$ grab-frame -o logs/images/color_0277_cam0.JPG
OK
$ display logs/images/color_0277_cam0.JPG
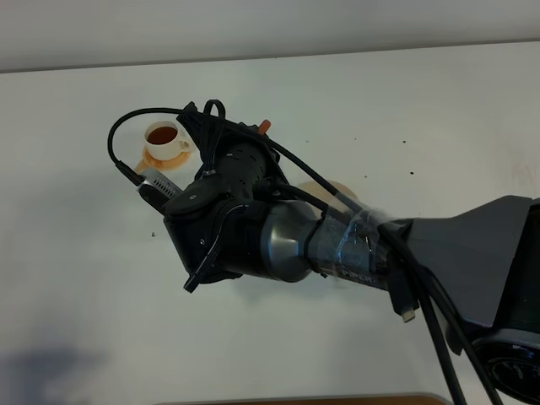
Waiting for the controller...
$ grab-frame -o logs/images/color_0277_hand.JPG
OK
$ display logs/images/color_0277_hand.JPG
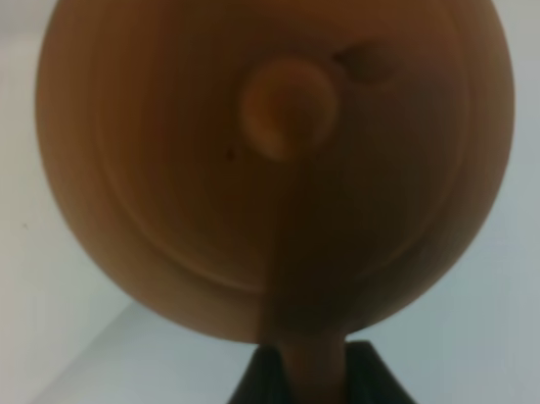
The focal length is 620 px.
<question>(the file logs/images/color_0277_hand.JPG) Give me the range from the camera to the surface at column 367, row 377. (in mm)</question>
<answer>98 millimeters.</answer>
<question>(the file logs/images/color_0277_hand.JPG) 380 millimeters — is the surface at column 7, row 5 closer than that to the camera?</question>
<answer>Yes.</answer>
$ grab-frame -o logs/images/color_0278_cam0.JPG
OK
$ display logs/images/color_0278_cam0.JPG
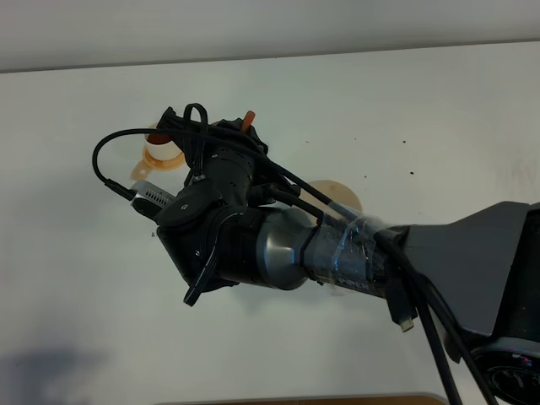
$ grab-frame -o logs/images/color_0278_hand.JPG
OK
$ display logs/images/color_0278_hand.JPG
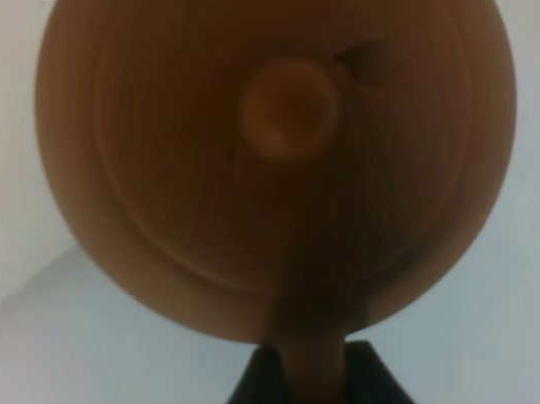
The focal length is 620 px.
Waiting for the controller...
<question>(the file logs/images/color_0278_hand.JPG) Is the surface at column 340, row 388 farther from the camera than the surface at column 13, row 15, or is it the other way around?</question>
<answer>The surface at column 13, row 15.</answer>
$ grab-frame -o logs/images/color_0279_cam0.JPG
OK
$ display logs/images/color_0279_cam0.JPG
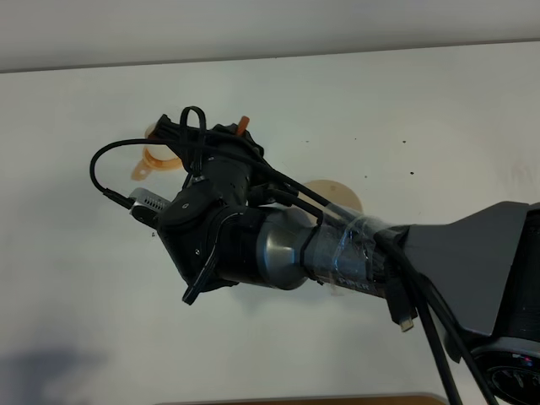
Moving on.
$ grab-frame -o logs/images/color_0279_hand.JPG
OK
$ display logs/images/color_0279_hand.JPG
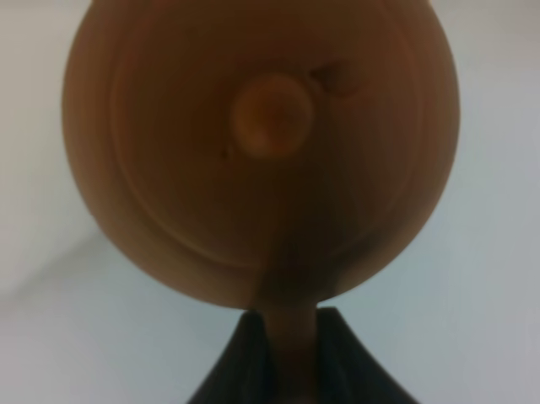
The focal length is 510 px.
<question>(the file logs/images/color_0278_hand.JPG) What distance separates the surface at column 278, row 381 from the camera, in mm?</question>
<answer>99 millimeters.</answer>
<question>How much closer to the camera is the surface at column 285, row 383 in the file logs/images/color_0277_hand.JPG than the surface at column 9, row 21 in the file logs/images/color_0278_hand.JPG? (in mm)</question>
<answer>124 millimeters.</answer>
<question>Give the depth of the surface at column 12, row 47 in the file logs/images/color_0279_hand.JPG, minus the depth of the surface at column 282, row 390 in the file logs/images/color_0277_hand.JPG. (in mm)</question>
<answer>113 millimeters.</answer>
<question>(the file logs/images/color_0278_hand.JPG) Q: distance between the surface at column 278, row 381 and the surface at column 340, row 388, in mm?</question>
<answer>13 millimeters.</answer>
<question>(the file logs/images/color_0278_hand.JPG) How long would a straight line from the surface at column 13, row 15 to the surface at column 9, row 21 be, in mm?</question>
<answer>3 millimeters.</answer>
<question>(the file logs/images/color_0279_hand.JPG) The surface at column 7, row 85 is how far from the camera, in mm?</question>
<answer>232 millimeters.</answer>
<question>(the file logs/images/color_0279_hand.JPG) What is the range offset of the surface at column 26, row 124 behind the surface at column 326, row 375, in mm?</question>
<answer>169 millimeters.</answer>
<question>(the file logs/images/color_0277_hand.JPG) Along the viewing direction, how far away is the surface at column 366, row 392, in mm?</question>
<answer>94 millimeters.</answer>
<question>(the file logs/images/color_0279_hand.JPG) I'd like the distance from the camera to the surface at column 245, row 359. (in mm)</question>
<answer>92 millimeters.</answer>
